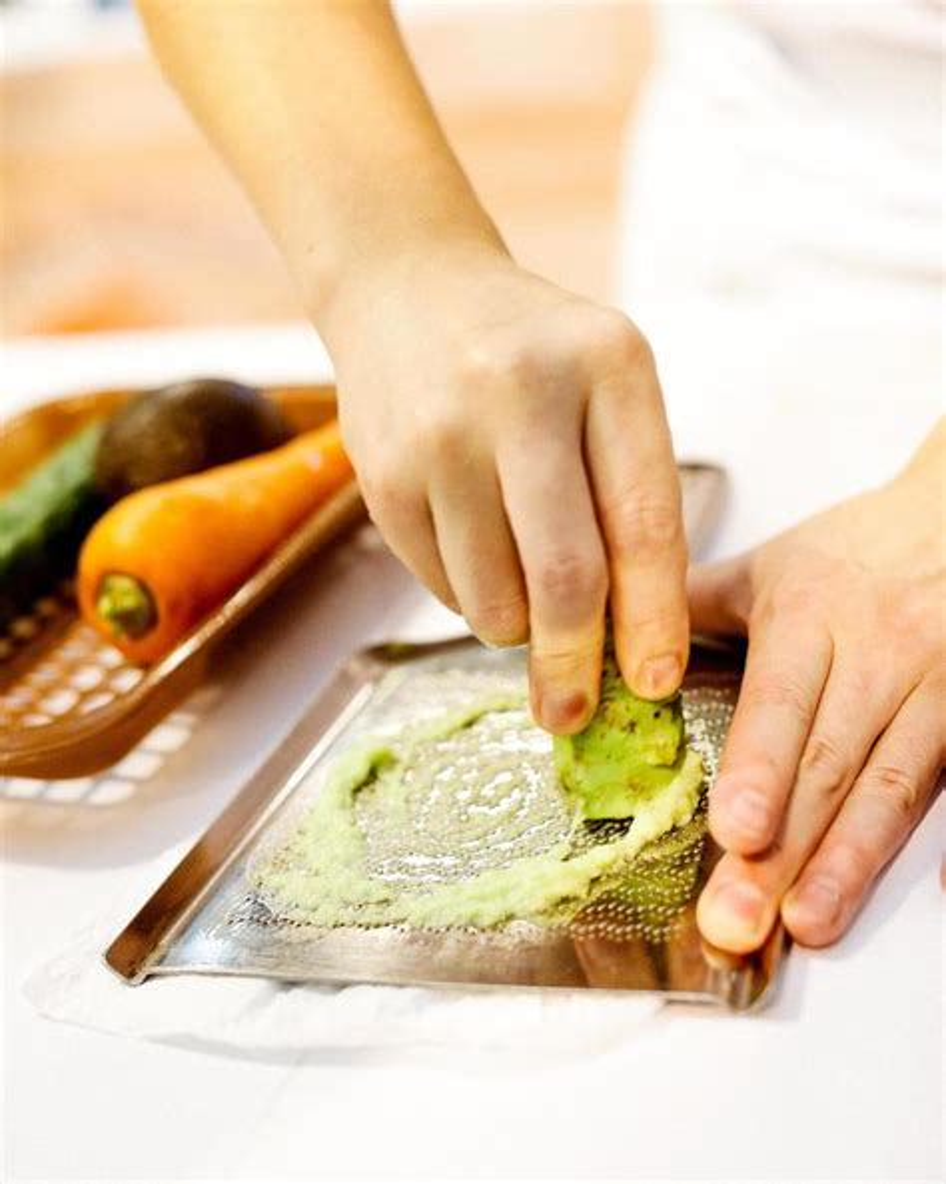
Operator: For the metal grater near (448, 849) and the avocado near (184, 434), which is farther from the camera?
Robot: the avocado
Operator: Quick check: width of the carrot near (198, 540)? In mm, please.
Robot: 48 millimeters
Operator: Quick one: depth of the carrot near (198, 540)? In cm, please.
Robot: 80.4 centimeters
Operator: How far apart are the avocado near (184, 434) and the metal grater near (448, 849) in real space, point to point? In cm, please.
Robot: 27.5 centimeters
